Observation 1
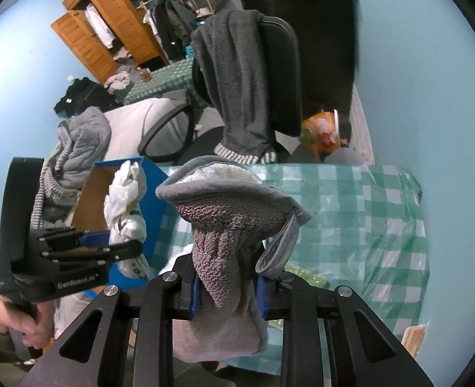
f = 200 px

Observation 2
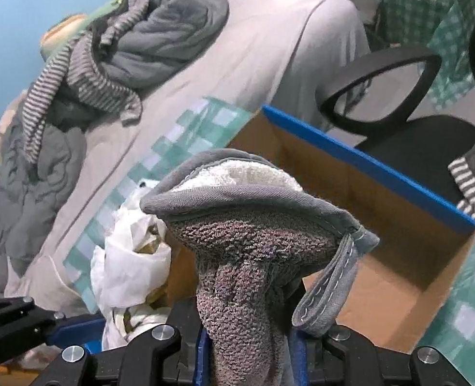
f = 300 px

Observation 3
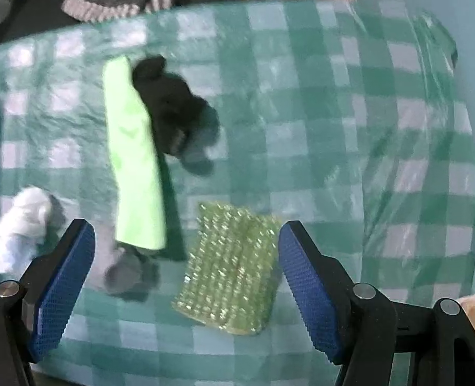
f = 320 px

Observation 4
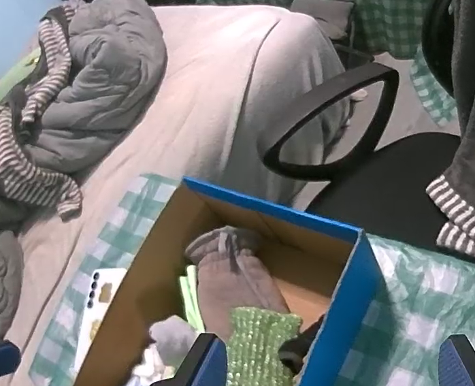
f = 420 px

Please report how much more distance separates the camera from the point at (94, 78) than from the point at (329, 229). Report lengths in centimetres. Around 75 centimetres
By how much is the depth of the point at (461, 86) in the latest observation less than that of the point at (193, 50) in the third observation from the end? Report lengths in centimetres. 37 centimetres
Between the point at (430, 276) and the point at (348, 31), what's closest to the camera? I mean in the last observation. The point at (430, 276)
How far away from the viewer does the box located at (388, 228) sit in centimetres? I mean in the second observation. Around 29 centimetres
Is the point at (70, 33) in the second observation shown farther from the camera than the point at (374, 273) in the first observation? Yes
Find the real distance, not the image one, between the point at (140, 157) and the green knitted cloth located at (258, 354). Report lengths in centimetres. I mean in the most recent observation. Around 84 centimetres
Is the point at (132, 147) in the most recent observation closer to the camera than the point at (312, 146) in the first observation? No
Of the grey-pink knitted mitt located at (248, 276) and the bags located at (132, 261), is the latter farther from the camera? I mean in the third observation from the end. Yes
